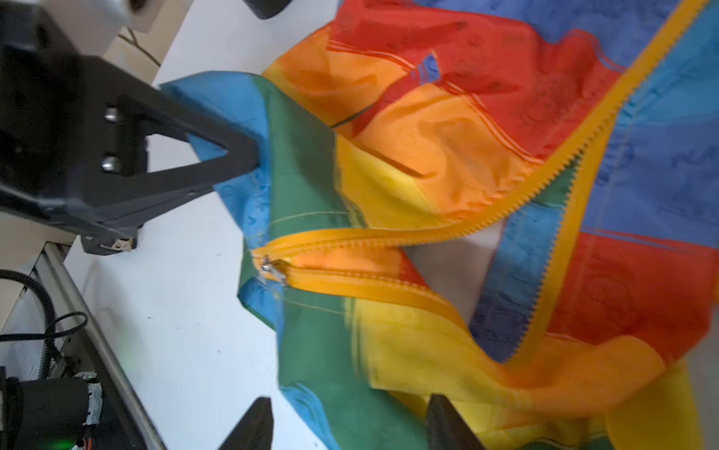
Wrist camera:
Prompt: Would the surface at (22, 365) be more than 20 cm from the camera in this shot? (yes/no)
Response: yes

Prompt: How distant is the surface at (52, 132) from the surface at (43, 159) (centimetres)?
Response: 1.2

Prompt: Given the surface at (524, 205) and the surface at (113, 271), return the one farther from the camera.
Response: surface at (113, 271)

